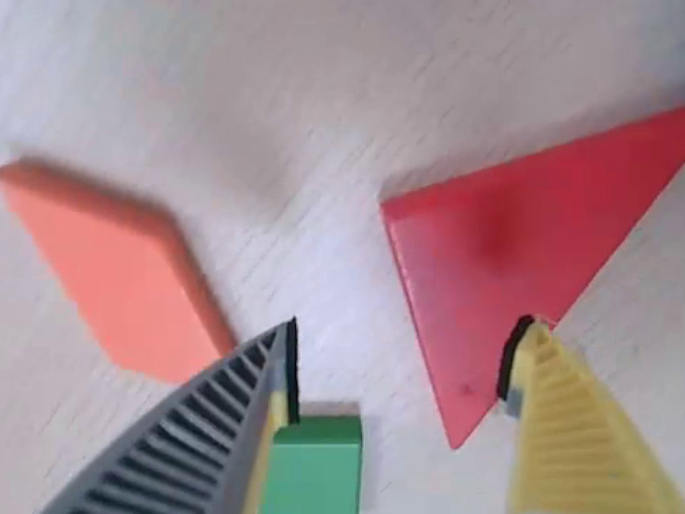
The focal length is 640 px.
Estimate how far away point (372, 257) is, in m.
0.143
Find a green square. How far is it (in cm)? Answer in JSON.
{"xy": [312, 475], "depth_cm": 16.0}
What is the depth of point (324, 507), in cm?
16.6
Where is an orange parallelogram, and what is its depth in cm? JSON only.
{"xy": [110, 273], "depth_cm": 13.8}
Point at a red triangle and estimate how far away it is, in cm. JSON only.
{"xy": [529, 236], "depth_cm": 13.8}
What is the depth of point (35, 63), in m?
0.120
